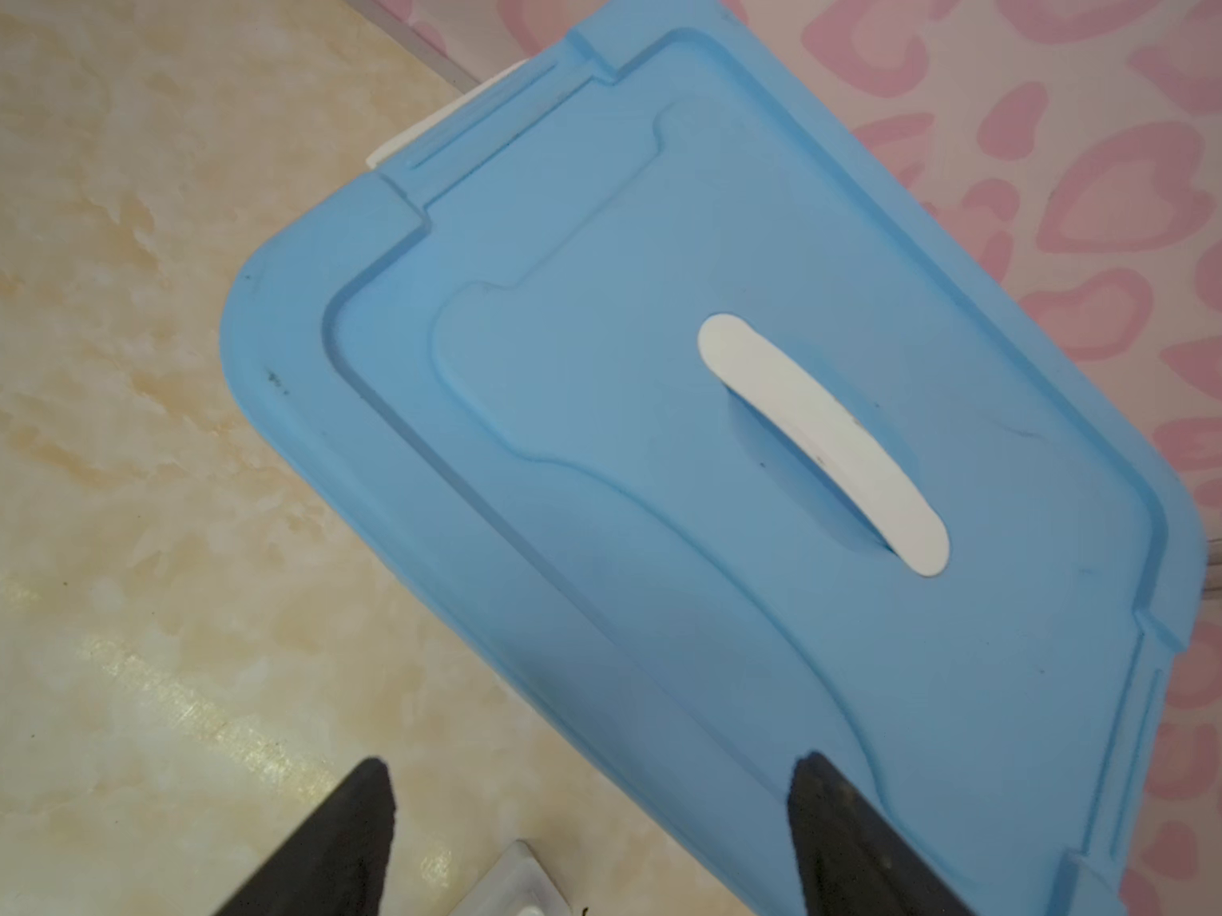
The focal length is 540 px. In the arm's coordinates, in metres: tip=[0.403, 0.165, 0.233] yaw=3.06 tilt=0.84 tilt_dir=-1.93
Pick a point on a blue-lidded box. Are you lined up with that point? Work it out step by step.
Blue-lidded box: pixel (573, 416)
Where the gripper would land if lowered vertically: (463, 714)
Gap right in the image ~ 0.011 m
Gap up in the image ~ 0.086 m
Image right, in the arm's axes = (cos(yaw), sin(yaw)) = (cos(3.06), sin(3.06)) = (-0.997, 0.082)
Image up, in the arm's axes = (-sin(yaw), cos(yaw)) = (-0.082, -0.997)
Move = gap right * image right + gap up * image up = 0.011 * (-0.997, 0.082) + 0.086 * (-0.082, -0.997) = (-0.018, -0.085) m
Target = tip + move = (0.403, 0.165) + (-0.018, -0.085) = (0.385, 0.080) m
Length of the move = sqrt((-0.018)**2 + (-0.085)**2) = 0.087 m
Lined up (within 0.02 m)? 0.087 >= 0.02, so no
